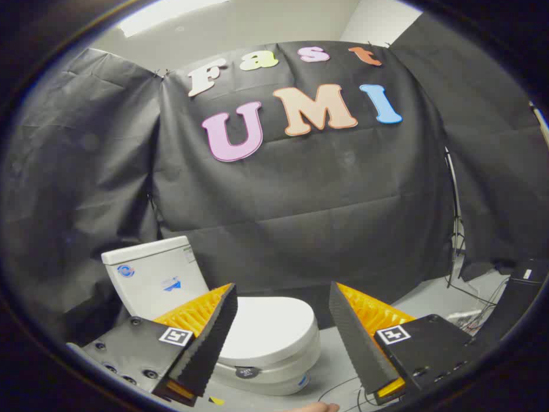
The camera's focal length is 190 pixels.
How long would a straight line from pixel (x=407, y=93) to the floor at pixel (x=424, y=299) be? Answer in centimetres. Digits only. 129.1
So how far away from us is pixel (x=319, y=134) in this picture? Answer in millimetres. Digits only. 769
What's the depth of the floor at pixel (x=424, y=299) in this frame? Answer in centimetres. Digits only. 62.8
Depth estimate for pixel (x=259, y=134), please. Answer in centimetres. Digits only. 80.4
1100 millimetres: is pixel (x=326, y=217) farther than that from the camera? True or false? False.
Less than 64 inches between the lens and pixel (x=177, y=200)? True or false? True.
